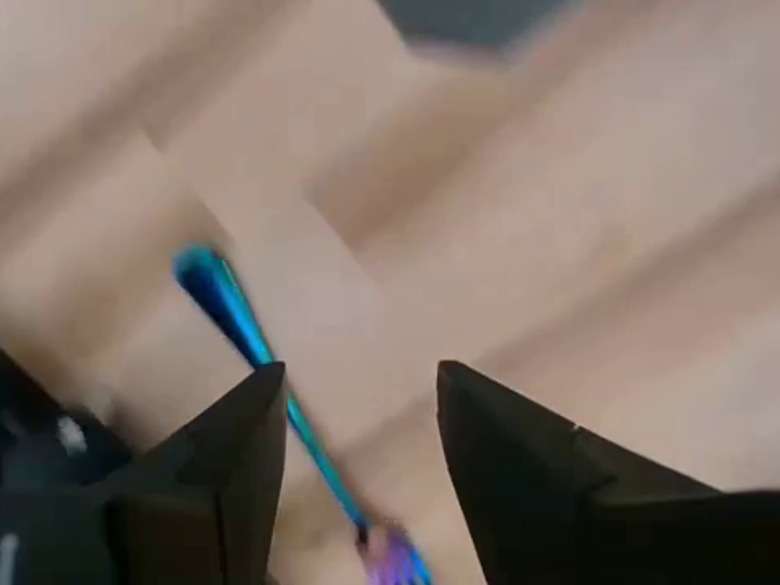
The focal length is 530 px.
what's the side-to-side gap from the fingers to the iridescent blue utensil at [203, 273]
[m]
left by 0.053 m

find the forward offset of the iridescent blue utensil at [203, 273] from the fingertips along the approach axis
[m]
roughly 0.093 m

